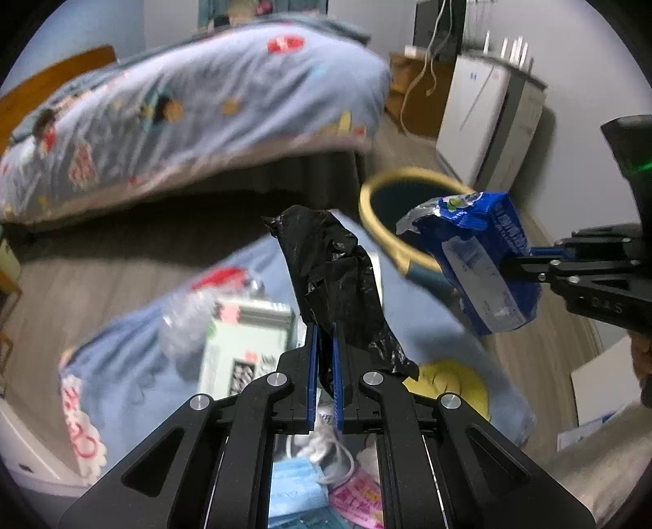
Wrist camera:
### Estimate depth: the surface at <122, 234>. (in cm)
65.9cm.

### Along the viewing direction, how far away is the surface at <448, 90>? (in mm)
992mm.

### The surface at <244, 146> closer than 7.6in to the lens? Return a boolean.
False

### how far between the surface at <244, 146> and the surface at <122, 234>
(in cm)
63.0cm.

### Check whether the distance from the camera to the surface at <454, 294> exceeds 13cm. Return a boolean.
True

